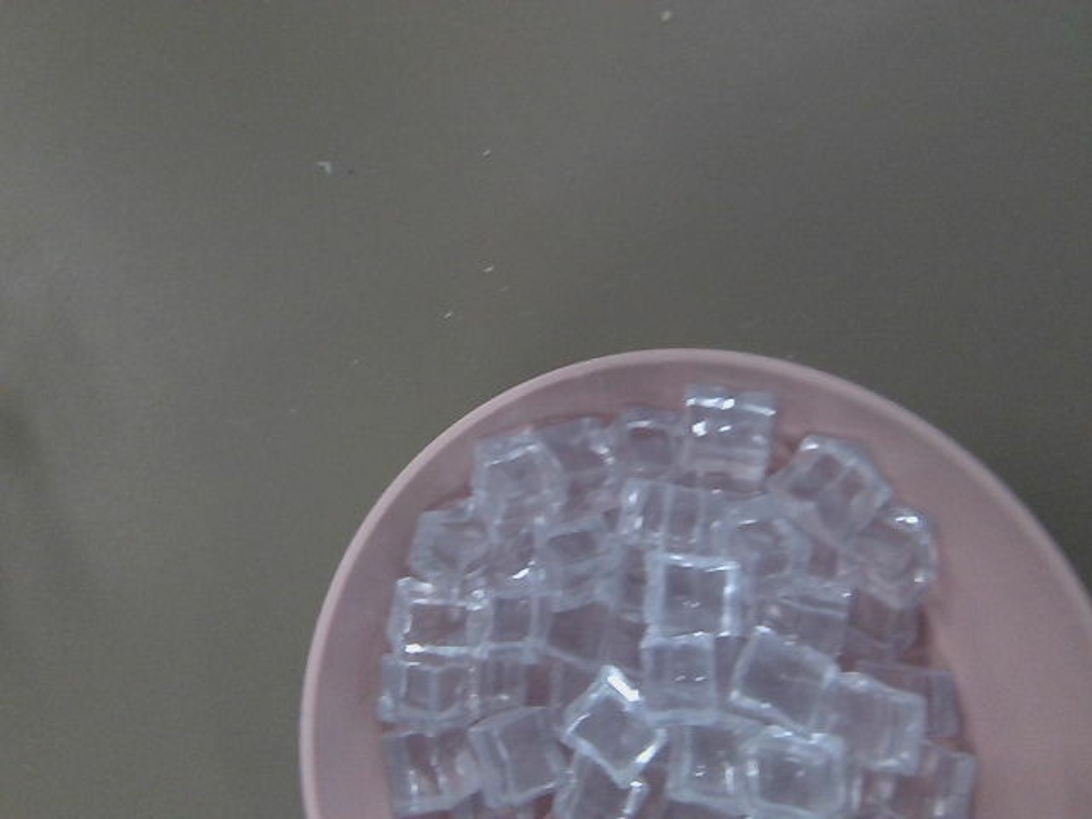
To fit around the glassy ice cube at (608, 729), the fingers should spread 1.0 in.
